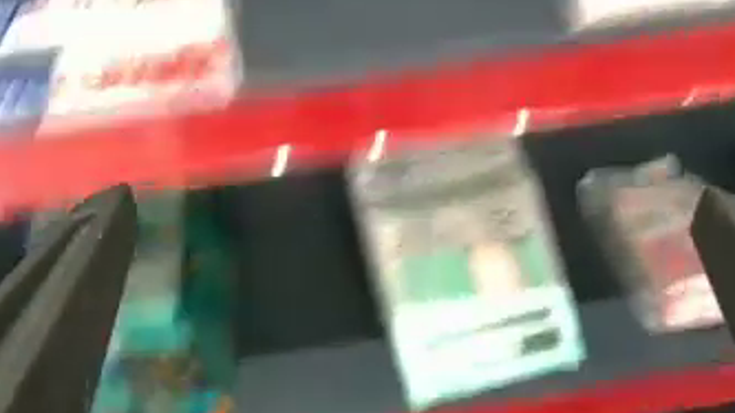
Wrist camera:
Is it more than 130 centimeters from the camera to the spot at (x=371, y=199)? Return a boolean. Answer: False
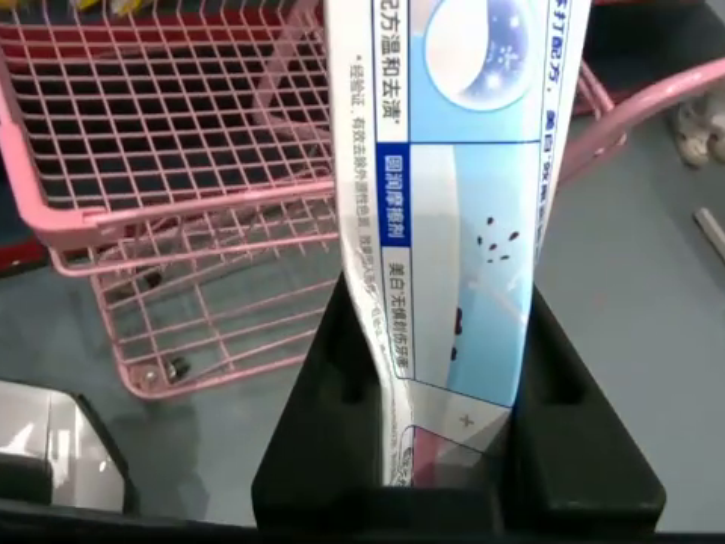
Is it more than 200 centimeters from the camera to the spot at (x=675, y=268)? Return a boolean. Answer: False
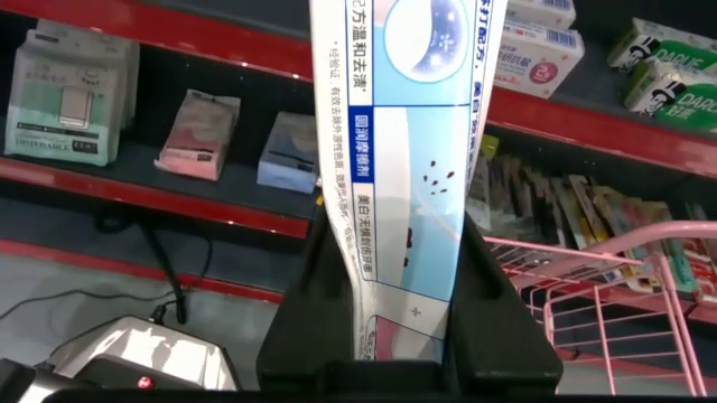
Is it more than 72 centimeters from the camera to the spot at (x=651, y=36)? Return a boolean. Answer: False
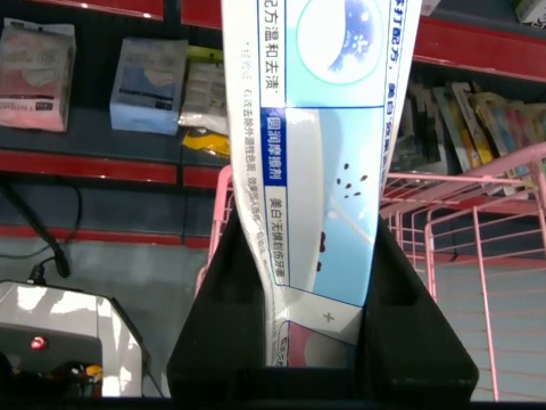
Is it more than 60 centimeters from the camera to the spot at (x=424, y=72)? Return a boolean. Answer: True
